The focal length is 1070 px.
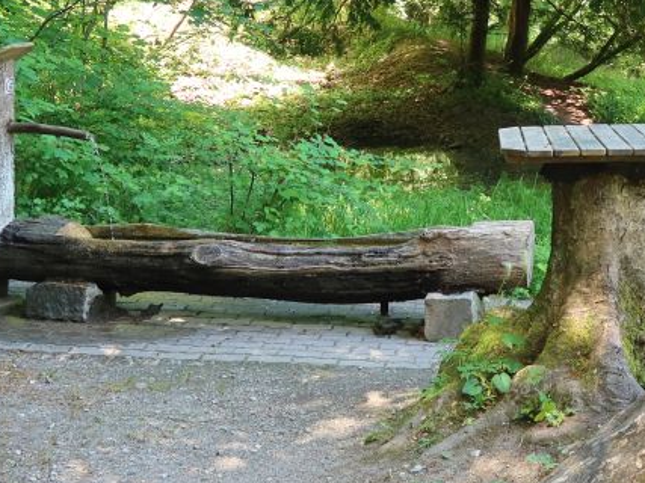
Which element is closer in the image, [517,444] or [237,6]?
[517,444]

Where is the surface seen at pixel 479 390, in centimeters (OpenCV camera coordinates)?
(69, 65, 466)

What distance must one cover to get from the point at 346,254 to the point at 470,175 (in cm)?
628

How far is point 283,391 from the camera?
5.87m

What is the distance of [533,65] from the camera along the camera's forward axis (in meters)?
18.4

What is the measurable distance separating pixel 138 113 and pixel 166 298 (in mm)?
2884

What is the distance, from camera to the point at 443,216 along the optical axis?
32.4 feet

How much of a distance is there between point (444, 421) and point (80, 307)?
3584mm

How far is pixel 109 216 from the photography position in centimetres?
840

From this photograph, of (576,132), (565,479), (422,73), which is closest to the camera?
(565,479)

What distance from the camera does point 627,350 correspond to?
4.71m

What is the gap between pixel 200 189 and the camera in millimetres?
9901

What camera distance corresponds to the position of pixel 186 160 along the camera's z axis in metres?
10.4

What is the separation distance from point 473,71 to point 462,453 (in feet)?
41.0

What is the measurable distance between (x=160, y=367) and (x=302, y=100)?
9.47m

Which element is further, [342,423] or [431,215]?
[431,215]

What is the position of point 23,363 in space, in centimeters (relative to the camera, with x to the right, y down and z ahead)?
(-176, 71, 646)

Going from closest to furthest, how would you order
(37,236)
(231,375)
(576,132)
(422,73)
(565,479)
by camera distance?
(565,479), (576,132), (231,375), (37,236), (422,73)

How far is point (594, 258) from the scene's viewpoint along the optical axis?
4.96 meters

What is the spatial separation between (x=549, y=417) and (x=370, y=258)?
3033 mm

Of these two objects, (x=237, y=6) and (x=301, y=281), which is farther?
(x=237, y=6)

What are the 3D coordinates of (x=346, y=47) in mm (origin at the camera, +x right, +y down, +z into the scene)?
(380, -3021, 16541)

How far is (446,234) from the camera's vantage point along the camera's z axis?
279 inches
